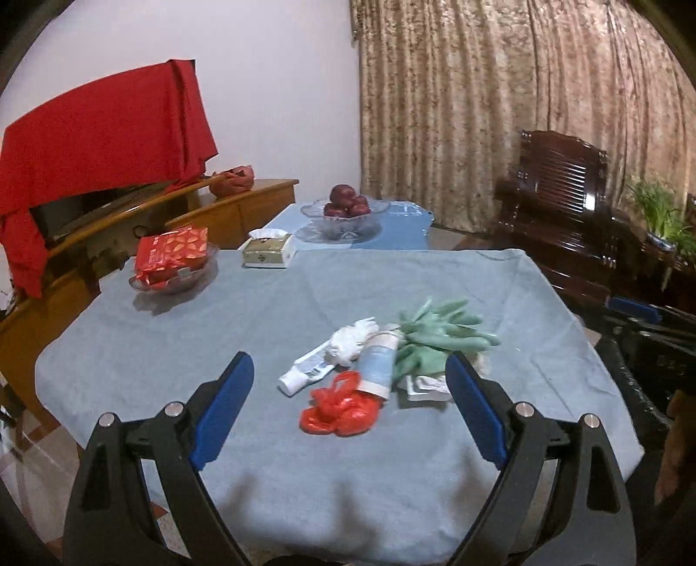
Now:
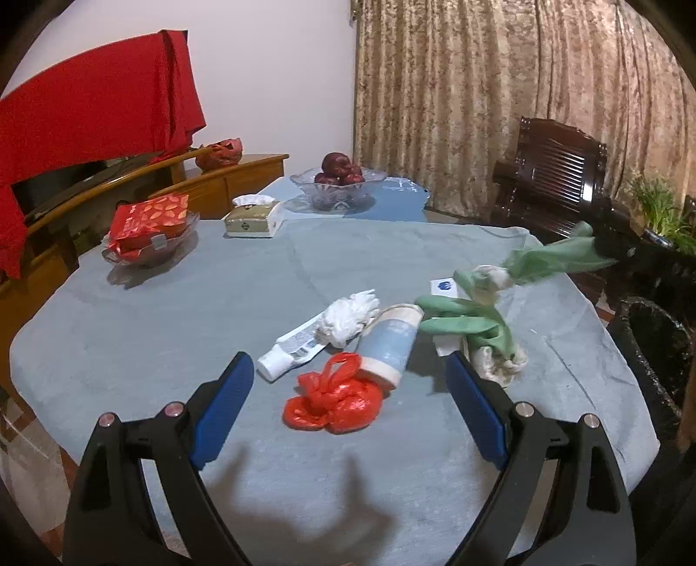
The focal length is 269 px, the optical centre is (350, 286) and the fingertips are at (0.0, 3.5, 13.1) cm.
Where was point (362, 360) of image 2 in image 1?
[361, 377]
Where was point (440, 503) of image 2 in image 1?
[431, 503]
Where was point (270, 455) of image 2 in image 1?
[289, 455]
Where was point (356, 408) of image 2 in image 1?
[357, 416]
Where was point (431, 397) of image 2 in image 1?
[419, 408]
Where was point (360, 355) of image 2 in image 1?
[359, 373]
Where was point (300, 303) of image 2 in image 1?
[312, 329]
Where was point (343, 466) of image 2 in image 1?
[347, 463]
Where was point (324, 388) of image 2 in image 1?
[332, 400]
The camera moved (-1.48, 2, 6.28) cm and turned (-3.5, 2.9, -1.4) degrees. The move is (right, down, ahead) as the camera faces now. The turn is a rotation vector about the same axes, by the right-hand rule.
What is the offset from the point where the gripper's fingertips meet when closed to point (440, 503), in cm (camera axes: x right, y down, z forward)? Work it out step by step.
Match in image 1: (431, 503)
Lens distortion: too large to triangulate
Estimated depth ≈ 15.6 cm
Right of the camera ≈ 7.3 cm
Down from the camera ≈ 17.8 cm
From the fingertips = (right, down, depth) - fingertips = (7.3, 17.8, 15.6) - (0.0, 3.5, 13.1) = (7.3, 14.3, 2.5) cm
Would closing now pinch that exact spot? no
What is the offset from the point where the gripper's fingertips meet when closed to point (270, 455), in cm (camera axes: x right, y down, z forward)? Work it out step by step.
Match in image 1: (289, 455)
Lens distortion: too large to triangulate
Estimated depth ≈ 19.9 cm
Right of the camera ≈ -7.2 cm
Down from the camera ≈ 15.2 cm
From the fingertips = (right, down, depth) - fingertips = (-7.2, 15.2, 19.9) - (0.0, 3.5, 13.1) = (-7.2, 11.7, 6.8) cm
Would closing now pinch that exact spot? no
